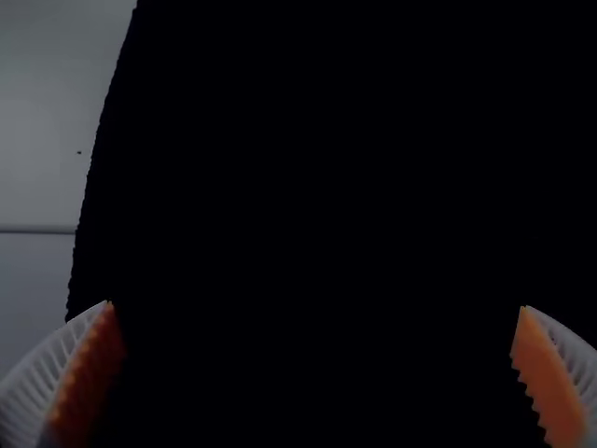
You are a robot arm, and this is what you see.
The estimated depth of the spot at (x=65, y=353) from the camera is 9.5cm.
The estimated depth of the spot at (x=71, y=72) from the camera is 23.6cm.
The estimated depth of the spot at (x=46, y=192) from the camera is 21.1cm.
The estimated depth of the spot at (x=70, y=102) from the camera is 22.9cm.
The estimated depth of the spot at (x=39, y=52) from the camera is 24.2cm.
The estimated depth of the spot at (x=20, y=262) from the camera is 20.1cm.
